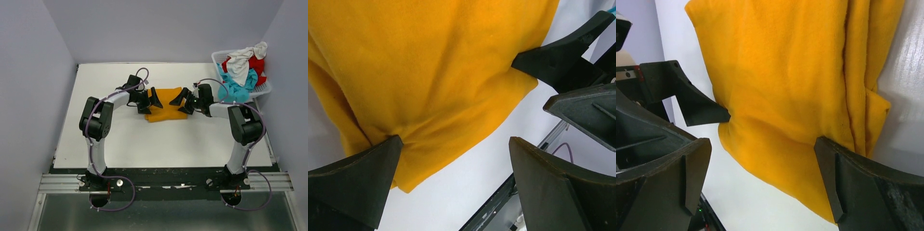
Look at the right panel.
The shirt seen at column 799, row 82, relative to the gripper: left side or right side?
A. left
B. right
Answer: B
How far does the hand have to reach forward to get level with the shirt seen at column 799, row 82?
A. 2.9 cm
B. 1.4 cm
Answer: A
